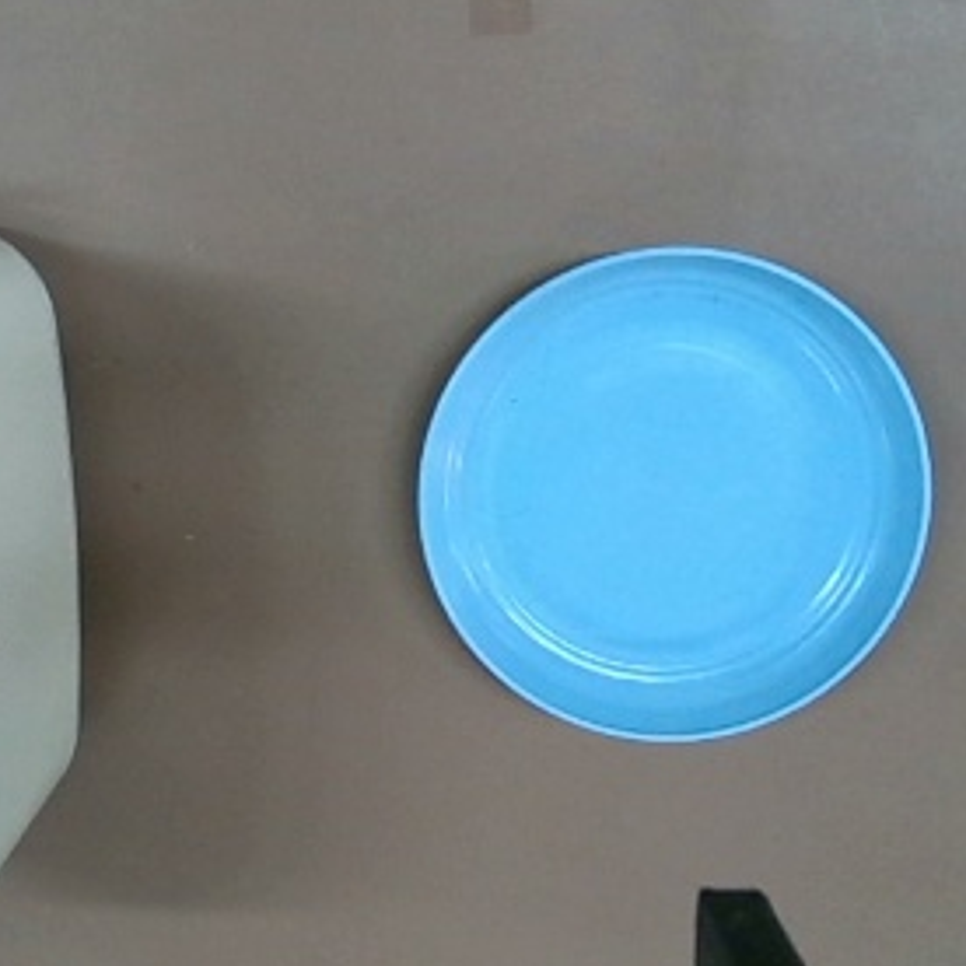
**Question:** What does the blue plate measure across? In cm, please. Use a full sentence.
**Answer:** The blue plate is roughly 19.9 centimeters across.

